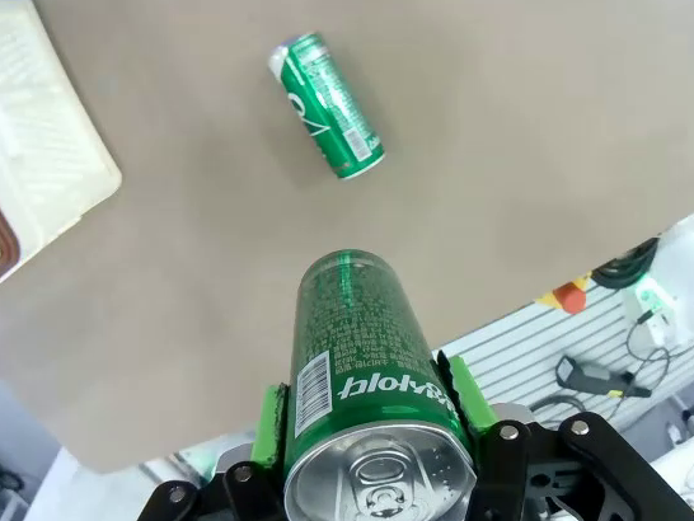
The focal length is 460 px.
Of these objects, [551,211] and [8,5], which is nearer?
[8,5]

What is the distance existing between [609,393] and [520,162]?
21.22 inches

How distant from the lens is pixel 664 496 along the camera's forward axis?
7.1cm

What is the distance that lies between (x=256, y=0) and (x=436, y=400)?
1.338 feet

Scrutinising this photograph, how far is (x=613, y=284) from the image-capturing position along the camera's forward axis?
25.21 inches

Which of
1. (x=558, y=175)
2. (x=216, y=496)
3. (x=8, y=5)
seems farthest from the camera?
(x=558, y=175)

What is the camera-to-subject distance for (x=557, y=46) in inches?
16.02

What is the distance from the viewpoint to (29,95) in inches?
12.28

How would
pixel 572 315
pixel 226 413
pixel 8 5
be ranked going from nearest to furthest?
pixel 8 5
pixel 226 413
pixel 572 315

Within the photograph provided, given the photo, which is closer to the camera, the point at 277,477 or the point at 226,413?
the point at 277,477

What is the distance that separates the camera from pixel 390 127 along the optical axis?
44.0 cm

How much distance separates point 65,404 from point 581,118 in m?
0.78

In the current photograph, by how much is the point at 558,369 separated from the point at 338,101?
0.61m

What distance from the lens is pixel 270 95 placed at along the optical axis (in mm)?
422

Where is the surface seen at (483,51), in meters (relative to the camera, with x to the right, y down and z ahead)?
(0.134, -0.208, 0.410)

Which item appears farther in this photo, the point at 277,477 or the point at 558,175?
the point at 558,175

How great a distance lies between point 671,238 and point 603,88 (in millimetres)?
349

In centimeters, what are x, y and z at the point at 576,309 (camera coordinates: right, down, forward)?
(31.9, 6.6, 58.1)

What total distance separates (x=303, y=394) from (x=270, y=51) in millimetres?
376

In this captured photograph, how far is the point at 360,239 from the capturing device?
0.49m

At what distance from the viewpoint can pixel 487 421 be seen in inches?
4.20

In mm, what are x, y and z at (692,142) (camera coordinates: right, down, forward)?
(431, -152, 449)

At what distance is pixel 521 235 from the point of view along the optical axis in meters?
0.49
